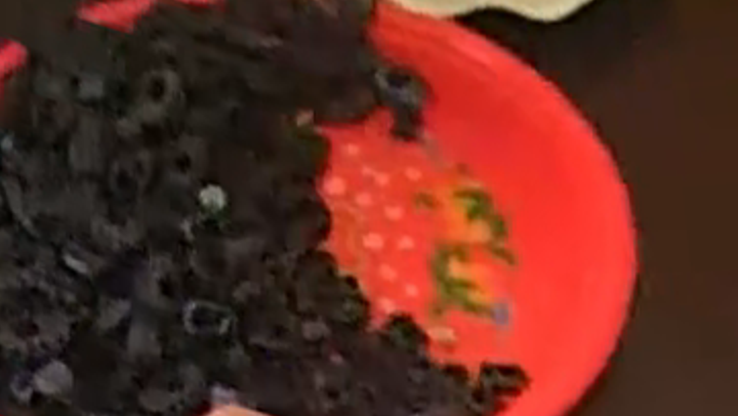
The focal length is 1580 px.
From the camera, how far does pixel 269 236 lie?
51.8 cm

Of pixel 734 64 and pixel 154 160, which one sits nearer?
pixel 154 160

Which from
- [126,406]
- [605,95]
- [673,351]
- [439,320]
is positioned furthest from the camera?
[673,351]

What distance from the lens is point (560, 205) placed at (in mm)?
555

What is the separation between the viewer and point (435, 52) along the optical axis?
1.850ft

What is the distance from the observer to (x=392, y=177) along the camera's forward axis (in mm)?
568

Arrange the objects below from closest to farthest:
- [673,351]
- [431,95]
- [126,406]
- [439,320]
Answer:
[126,406] < [439,320] < [431,95] < [673,351]

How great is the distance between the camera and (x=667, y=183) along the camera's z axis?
2.243ft

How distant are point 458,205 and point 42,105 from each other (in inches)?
5.84

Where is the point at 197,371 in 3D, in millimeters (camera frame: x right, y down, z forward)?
(-51, 48, 462)

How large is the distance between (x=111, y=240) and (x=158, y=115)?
0.050 m

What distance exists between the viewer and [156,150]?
523 mm

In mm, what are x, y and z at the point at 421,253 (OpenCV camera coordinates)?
(18, 16, 542)

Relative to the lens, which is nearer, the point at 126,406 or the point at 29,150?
the point at 126,406

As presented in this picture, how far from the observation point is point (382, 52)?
0.581 meters

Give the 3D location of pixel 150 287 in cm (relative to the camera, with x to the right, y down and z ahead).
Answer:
(-6.8, 2.5, 49.0)

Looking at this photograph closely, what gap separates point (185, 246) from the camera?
51.0 centimetres

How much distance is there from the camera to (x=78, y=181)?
1.711 feet

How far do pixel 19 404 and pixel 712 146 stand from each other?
32.5 cm

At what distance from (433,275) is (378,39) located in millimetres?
102

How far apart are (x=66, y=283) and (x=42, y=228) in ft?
0.078

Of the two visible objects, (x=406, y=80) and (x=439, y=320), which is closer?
(x=439, y=320)

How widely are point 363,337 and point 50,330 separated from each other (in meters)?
0.100
